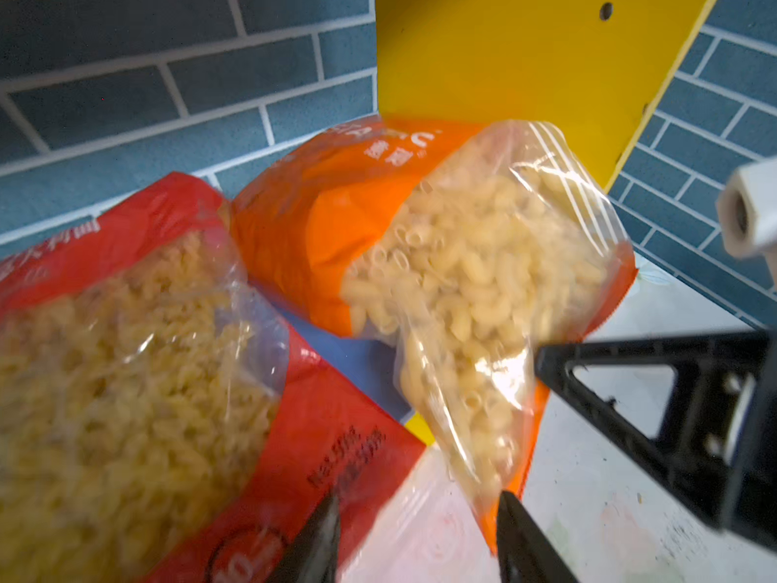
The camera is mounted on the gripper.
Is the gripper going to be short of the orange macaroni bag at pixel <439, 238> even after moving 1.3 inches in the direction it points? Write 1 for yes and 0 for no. 1
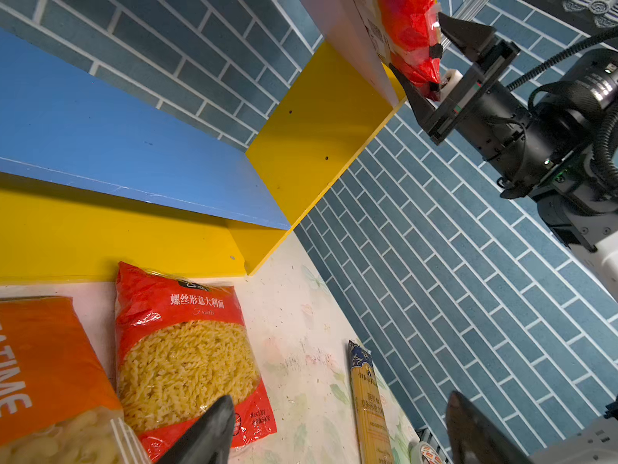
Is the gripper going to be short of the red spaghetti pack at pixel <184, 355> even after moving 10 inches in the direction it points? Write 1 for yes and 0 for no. 0
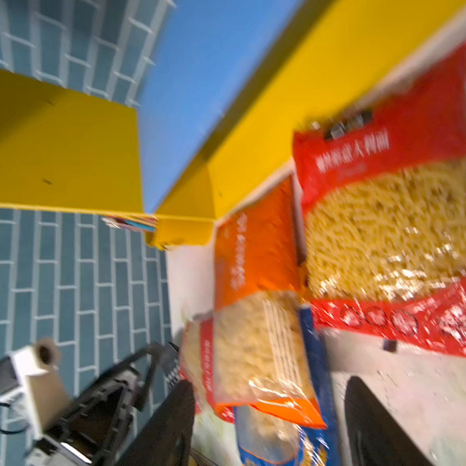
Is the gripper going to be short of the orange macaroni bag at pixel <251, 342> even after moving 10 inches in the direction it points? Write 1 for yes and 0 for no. 0
